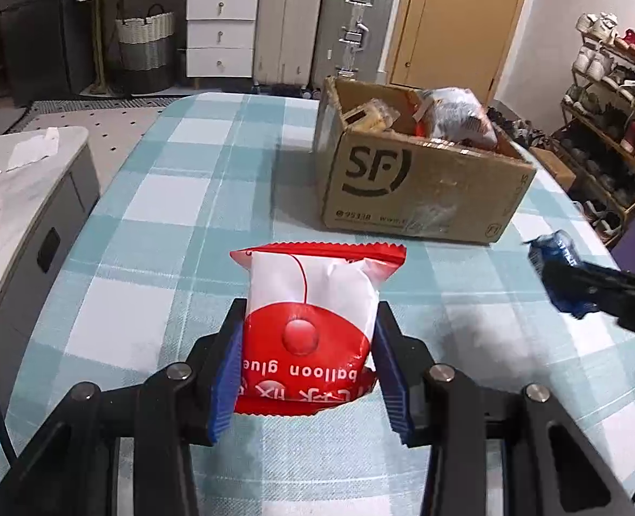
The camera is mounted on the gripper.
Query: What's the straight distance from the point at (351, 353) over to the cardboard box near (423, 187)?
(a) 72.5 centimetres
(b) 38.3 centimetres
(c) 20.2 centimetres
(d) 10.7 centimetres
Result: c
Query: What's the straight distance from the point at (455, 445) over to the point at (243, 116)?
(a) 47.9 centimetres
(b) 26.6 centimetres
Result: a
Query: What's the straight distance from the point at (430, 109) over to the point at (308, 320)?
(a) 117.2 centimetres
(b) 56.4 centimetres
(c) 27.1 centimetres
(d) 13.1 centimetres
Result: c
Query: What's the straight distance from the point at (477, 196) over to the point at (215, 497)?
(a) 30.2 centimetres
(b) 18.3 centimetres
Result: a
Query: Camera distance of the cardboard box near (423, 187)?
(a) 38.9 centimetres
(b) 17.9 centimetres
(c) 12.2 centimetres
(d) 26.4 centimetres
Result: d
